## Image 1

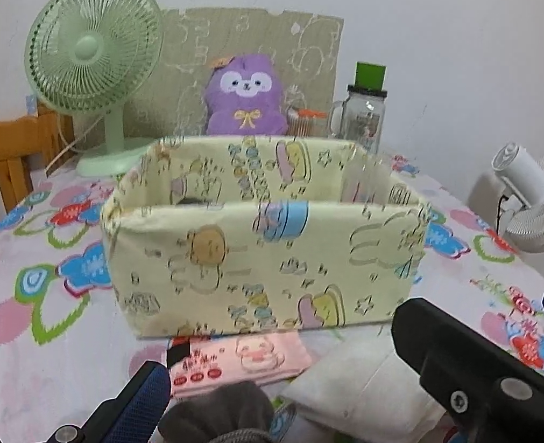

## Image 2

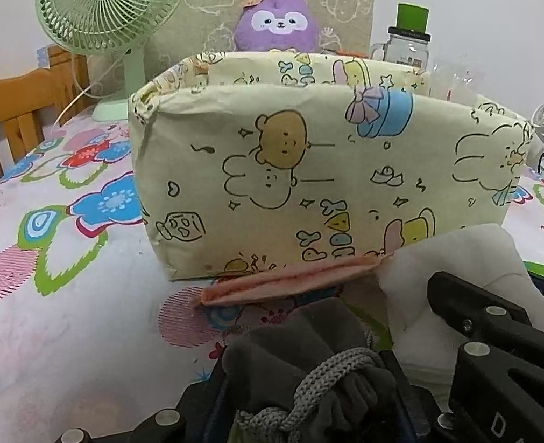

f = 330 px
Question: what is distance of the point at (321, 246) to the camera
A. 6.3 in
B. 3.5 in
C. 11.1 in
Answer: A. 6.3 in

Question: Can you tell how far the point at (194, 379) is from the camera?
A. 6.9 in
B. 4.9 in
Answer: B. 4.9 in

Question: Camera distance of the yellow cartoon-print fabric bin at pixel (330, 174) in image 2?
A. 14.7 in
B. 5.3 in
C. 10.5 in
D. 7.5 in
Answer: B. 5.3 in

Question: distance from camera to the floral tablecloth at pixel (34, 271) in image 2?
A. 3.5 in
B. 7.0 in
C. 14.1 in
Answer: B. 7.0 in

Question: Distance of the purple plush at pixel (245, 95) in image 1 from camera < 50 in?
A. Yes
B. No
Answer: A. Yes

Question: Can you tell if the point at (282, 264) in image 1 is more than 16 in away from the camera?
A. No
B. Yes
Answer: A. No

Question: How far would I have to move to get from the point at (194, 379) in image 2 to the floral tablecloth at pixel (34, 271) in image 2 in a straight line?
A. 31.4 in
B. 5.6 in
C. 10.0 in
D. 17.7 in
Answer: B. 5.6 in

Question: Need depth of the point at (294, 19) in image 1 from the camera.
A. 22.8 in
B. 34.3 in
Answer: A. 22.8 in

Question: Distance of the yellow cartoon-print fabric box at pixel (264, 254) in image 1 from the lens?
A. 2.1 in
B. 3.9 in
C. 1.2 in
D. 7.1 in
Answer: D. 7.1 in

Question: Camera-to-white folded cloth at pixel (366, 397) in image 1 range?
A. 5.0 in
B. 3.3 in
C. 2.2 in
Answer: A. 5.0 in

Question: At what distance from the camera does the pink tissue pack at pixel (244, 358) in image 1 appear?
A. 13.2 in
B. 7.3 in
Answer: B. 7.3 in

